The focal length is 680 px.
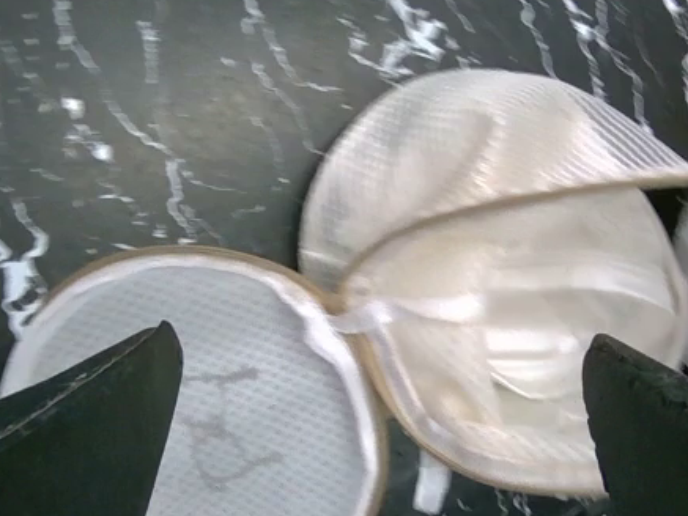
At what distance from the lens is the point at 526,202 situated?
0.783ft

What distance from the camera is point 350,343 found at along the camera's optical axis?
261 millimetres

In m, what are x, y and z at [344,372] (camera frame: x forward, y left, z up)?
(0.262, 0.000, -0.044)

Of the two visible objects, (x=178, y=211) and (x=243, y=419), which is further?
(x=178, y=211)

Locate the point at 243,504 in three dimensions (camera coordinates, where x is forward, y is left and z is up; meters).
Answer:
(0.288, 0.042, -0.104)

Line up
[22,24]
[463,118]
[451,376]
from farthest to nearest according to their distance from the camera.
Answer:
[22,24], [463,118], [451,376]

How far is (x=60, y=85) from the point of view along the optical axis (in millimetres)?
295

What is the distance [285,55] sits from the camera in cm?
32.3

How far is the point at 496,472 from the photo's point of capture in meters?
0.243

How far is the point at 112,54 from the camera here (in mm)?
301

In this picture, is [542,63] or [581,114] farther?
[542,63]

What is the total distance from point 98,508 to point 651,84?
1.241 feet

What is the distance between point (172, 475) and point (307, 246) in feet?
0.379

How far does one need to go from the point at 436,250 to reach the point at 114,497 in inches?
6.13

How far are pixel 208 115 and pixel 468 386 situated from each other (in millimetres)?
168

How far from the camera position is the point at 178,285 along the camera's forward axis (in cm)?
27.2

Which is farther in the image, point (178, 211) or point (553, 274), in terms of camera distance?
point (178, 211)

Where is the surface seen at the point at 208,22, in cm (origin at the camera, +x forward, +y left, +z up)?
(31.2, 6.1, 10.7)

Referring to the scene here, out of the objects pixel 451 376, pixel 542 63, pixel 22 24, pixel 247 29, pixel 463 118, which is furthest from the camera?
pixel 542 63

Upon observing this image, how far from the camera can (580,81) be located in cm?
37.1

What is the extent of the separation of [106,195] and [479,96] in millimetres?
165

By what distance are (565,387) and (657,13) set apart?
0.243 m

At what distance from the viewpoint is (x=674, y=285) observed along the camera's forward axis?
27.3 centimetres
